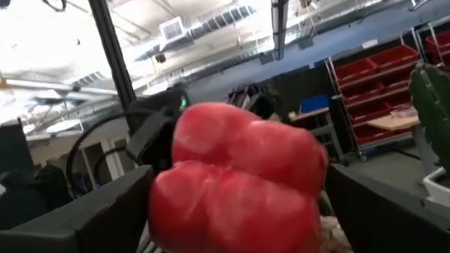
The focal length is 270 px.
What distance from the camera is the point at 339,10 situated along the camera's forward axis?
4449 millimetres

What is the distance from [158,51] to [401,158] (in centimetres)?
380.3

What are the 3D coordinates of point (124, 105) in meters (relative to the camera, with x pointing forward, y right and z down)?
(0.687, -0.264, -0.054)

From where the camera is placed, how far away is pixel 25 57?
3.344 m

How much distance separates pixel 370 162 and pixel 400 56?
158.4cm

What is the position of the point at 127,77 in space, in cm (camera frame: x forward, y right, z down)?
(70.1, -26.1, -13.0)

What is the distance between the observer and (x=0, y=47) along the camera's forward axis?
302.4 cm

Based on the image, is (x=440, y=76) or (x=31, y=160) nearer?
(x=440, y=76)

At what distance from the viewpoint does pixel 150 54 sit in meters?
4.303

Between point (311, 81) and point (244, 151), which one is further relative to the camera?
point (311, 81)

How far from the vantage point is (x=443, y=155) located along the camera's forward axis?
49.5 centimetres

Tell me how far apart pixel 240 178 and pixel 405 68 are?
449.2cm

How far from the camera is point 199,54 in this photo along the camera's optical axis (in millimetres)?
4856

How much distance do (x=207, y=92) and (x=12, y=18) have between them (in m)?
3.083

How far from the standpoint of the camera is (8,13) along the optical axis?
266.8cm

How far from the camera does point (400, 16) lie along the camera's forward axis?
4.405m
